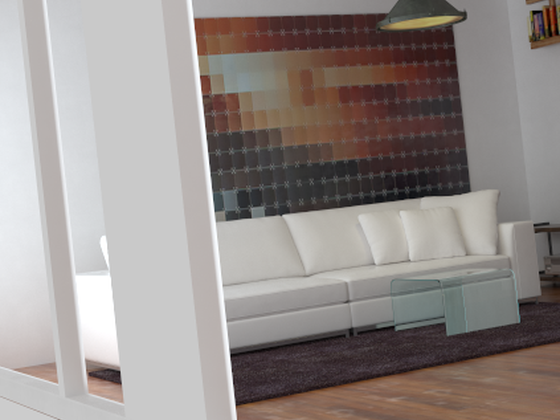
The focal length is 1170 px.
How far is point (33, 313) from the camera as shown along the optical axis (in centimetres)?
796

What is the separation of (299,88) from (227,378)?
17.5ft

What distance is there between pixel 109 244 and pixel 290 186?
4485 mm

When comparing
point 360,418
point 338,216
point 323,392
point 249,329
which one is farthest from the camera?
point 338,216

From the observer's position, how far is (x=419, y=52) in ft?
31.1

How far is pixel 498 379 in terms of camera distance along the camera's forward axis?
17.8 ft

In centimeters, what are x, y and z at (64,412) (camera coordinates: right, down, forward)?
(-102, 96, 558)

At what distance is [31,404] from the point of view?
610cm

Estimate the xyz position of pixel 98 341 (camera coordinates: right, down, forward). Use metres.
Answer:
(-1.09, 0.79, 7.06)

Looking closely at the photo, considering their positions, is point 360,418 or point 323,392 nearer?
point 360,418

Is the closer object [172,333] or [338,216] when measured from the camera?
[172,333]

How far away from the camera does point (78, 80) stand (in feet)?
26.8

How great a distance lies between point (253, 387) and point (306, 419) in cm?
90

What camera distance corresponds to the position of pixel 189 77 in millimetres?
3832

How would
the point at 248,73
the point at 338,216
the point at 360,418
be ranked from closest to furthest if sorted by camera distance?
the point at 360,418
the point at 338,216
the point at 248,73

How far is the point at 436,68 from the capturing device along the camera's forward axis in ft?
31.4

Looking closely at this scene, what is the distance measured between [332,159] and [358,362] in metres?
3.02

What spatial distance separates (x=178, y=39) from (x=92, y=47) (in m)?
0.72

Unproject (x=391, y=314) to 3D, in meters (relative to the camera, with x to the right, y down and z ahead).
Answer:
(0.72, 0.67, 7.57)

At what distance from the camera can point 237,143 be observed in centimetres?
870

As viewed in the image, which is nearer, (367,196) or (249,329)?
(249,329)

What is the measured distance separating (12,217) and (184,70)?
4.39 metres

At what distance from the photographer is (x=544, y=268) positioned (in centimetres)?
986
